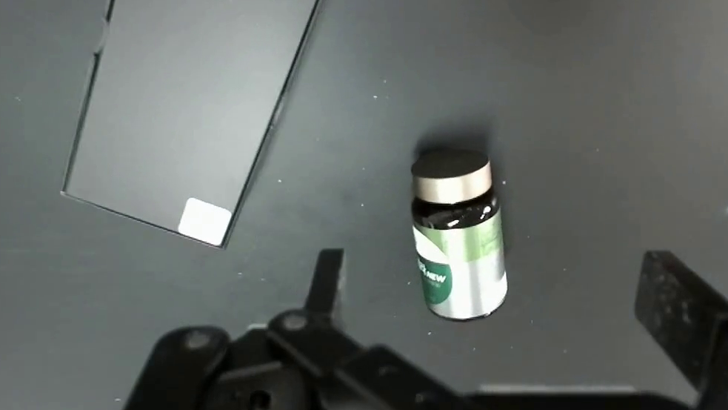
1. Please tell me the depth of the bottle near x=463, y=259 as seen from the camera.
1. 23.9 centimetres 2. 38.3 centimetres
2
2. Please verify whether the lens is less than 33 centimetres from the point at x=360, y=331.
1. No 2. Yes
1
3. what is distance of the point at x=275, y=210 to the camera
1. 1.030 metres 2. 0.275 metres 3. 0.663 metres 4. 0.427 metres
4
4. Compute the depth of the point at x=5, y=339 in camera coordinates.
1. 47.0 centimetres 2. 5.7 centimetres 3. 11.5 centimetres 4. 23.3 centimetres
1
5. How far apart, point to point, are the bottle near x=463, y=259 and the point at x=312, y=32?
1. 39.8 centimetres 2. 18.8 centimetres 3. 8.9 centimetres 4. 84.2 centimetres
2
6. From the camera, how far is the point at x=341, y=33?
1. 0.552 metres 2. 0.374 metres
2
